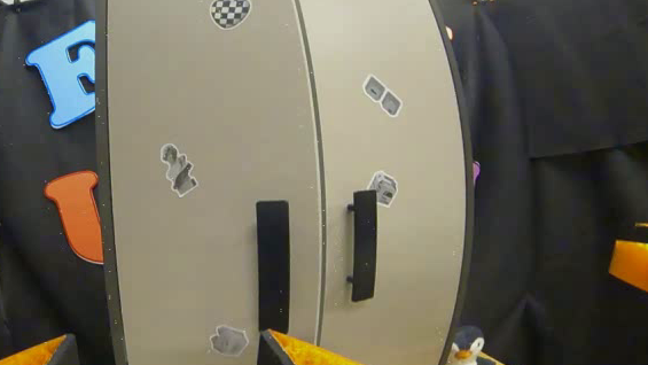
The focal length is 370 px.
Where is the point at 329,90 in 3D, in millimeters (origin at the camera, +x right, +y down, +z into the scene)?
(11, -108, 379)

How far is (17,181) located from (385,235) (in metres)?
0.97

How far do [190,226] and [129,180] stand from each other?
3.80 inches

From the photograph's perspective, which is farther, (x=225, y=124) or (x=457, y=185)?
(x=457, y=185)

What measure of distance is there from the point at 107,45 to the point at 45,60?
0.70m

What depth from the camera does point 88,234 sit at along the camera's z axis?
33.11 inches

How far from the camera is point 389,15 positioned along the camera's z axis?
42.8cm

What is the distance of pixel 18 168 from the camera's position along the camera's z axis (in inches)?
29.80

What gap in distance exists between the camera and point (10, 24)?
2.370 ft

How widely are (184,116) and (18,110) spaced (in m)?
0.81

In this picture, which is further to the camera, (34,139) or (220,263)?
(34,139)

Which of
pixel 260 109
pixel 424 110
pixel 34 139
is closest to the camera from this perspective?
pixel 260 109

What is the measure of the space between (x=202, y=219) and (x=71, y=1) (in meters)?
1.01

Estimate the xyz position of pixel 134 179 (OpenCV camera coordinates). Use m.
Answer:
(-0.210, -0.003, 0.371)

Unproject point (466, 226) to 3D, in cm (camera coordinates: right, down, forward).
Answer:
(21.0, 6.8, 49.6)

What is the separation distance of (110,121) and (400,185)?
0.35 m

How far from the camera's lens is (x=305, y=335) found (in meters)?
0.37

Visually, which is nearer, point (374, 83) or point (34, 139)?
point (374, 83)

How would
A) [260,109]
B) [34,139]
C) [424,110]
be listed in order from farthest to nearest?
[34,139] → [424,110] → [260,109]

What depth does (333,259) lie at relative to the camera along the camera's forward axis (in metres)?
0.38

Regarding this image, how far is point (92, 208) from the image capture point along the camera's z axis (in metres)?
0.85

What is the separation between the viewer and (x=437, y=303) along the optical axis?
1.549 feet

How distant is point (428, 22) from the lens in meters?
0.47
